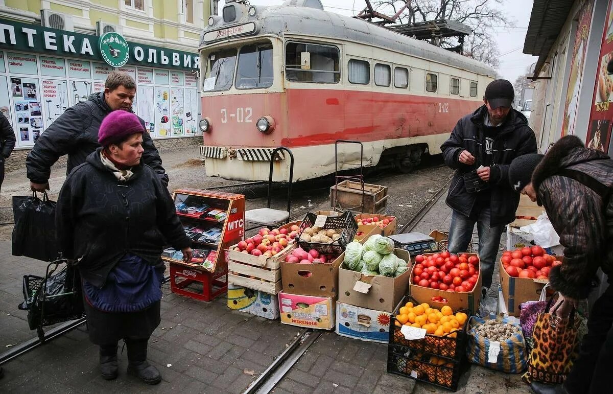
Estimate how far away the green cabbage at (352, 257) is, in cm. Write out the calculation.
Opposite edges: (357, 241), (350, 270)
Physical size ≈ 27.1 cm
Size in the image = √((357 − 350)² + (270 − 241)²) = 30 px
Focal length ≈ 410 px
Distance from the camera = focal length × physical size ÷ size in the image = 410 × 27.1 ÷ 30 = 370.4 cm
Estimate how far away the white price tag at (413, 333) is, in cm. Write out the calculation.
Opposite edges: (400, 330), (425, 336)
Physical size ≈ 18.6 cm
Size in the image = √((425 − 400)² + (336 − 330)²) = 26 px
Distance from the camera = focal length × physical size ÷ size in the image = 410 × 18.6 ÷ 26 = 293.3 cm
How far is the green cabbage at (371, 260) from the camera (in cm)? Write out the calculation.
Opposite edges: (372, 250), (372, 271)
Physical size ≈ 19.1 cm
Size in the image = 271 − 250 = 21 px
Distance from the camera = focal length × physical size ÷ size in the image = 410 × 19.1 ÷ 21 = 372.9 cm
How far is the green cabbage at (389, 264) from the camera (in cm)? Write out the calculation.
Opposite edges: (391, 253), (391, 276)
Physical size ≈ 20.9 cm
Size in the image = 276 − 253 = 23 px
Distance from the camera = focal length × physical size ÷ size in the image = 410 × 20.9 ÷ 23 = 372.6 cm
